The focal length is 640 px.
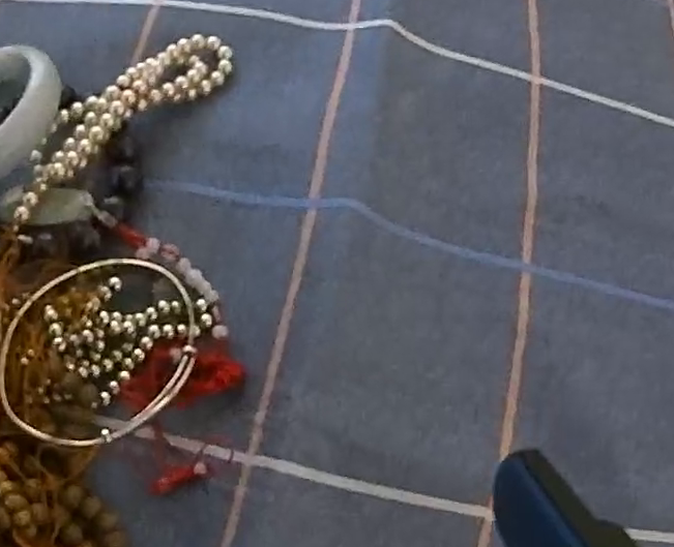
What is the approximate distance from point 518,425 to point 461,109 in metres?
0.13

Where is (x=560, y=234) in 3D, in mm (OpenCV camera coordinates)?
(90, -15, 242)

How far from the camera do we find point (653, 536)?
20.0 cm

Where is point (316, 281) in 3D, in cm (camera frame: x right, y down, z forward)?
(-0.7, 0.3, 22.1)

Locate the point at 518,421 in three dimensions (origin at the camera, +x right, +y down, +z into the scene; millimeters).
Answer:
(65, 51, 212)

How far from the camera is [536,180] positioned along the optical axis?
249mm

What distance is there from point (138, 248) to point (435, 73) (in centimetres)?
14.5

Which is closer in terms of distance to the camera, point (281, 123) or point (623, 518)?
point (623, 518)

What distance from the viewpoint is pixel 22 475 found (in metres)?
0.17

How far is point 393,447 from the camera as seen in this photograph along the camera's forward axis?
0.669 ft

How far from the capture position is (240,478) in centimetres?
19.4

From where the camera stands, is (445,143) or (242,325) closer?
(242,325)

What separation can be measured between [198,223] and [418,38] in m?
0.13

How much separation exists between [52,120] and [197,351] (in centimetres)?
10.4

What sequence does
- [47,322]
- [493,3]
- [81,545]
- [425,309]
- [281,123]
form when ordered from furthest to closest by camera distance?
1. [493,3]
2. [281,123]
3. [425,309]
4. [47,322]
5. [81,545]

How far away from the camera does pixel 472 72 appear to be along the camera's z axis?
0.27 m

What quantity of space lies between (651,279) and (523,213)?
0.06 metres

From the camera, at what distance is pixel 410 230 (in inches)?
9.20

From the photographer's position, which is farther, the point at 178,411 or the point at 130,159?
the point at 130,159

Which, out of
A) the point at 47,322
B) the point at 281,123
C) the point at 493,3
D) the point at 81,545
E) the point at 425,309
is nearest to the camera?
the point at 81,545

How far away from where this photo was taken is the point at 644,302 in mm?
235

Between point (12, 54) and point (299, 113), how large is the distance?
12.4cm

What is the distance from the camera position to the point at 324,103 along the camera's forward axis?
24.9 cm
